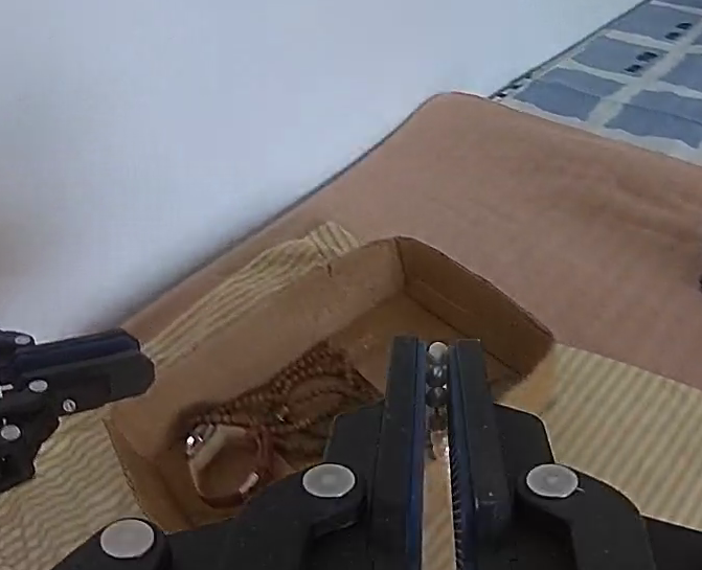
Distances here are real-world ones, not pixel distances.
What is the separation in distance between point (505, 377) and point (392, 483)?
0.369 m

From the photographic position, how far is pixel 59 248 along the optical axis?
0.520 meters

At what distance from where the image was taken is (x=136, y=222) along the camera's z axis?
0.562m

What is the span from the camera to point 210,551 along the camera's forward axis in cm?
7.6

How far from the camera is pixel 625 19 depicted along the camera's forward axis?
94.1cm

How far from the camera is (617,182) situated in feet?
1.931

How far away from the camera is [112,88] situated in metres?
0.491

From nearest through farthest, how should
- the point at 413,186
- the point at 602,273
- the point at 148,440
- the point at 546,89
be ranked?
1. the point at 148,440
2. the point at 602,273
3. the point at 413,186
4. the point at 546,89

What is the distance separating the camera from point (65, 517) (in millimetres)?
422

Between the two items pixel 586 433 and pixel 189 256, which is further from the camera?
pixel 189 256

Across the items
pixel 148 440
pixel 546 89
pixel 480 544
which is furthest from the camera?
pixel 546 89

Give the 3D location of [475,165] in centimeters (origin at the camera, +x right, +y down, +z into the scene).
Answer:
(12.9, -12.3, 65.1)

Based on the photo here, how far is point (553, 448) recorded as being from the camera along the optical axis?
15.61 inches

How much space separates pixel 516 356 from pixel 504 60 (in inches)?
20.81

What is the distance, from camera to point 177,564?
2.90 inches

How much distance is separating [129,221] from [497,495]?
53.1 centimetres

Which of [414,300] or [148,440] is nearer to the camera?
[148,440]

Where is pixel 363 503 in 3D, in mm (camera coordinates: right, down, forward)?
(1, 29, 81)

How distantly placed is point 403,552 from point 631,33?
3.357 ft

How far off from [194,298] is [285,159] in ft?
0.578

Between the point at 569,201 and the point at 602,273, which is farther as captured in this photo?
the point at 569,201

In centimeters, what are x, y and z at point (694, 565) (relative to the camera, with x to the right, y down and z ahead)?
(4.1, 3.7, 6.7)

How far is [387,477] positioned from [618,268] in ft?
1.548
